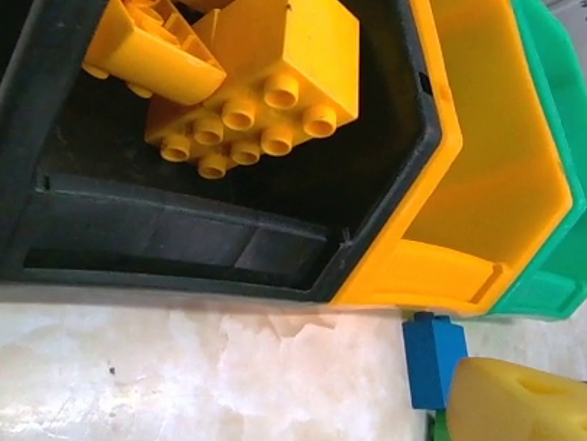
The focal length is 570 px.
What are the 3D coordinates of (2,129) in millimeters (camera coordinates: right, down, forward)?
(-48, -15, 88)

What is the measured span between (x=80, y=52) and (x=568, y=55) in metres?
0.368

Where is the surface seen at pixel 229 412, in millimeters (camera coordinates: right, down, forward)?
(-21, 61, 186)

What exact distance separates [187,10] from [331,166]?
68mm

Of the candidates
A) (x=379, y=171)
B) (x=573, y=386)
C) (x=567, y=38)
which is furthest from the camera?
(x=567, y=38)

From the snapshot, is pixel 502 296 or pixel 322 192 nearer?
pixel 322 192

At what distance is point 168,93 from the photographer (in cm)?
15.1

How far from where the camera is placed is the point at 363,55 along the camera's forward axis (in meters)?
0.180

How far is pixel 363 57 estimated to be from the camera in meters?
0.180

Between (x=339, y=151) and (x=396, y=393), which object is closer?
(x=339, y=151)

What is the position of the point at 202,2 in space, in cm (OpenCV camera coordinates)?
(-2.8, -6.8, 17.1)

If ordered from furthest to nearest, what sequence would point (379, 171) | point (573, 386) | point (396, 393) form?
point (396, 393)
point (379, 171)
point (573, 386)

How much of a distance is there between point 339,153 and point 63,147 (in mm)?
84

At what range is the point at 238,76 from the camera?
15.1 cm

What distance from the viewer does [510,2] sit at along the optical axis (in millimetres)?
290

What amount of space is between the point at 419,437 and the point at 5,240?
220mm

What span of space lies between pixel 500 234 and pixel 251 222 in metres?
0.161

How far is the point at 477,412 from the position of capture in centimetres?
9.2

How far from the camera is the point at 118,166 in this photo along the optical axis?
17.1 centimetres

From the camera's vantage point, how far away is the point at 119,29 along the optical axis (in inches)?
5.21

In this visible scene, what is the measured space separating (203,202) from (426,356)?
6.75 inches

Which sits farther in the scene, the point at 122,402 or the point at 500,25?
the point at 500,25

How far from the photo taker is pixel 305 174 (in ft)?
0.617
